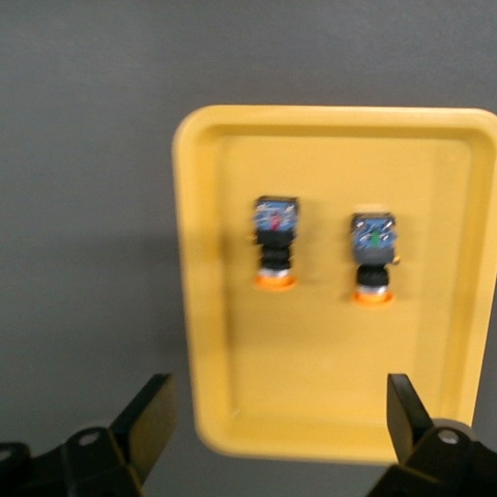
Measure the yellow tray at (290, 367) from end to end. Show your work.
Actual size ≈ 26.8 cm
Edge pixels: (183, 282), (493, 286)
Apparent size = √((493 - 183)² + (286 - 282)²) = 310 px
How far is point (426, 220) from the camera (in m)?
0.350
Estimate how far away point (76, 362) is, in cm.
42.0
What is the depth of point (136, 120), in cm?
34.2
